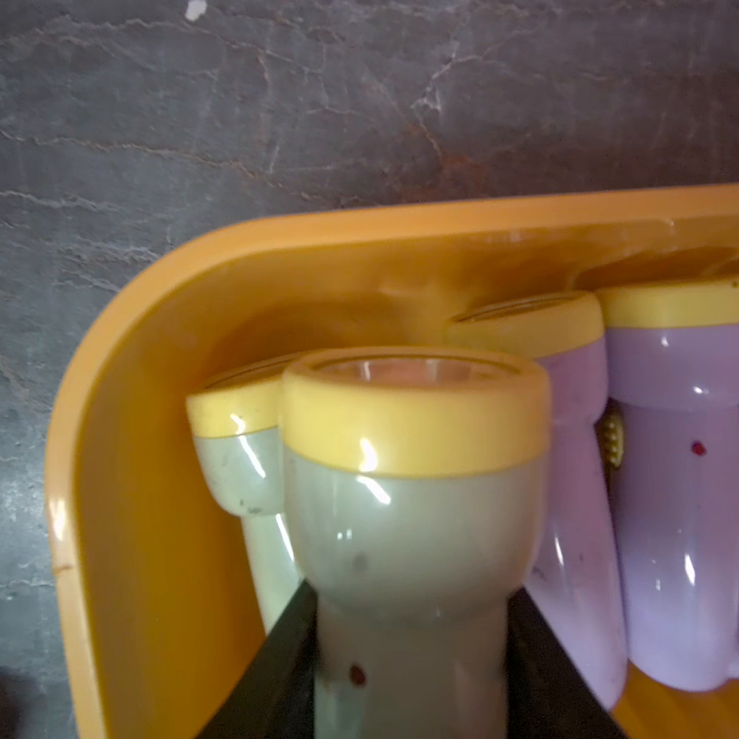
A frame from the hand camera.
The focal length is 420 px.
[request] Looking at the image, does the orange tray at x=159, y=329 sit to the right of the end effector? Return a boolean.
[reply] false
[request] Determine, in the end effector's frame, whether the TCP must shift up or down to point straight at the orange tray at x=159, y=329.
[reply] up
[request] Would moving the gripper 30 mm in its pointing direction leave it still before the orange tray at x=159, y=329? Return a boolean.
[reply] false
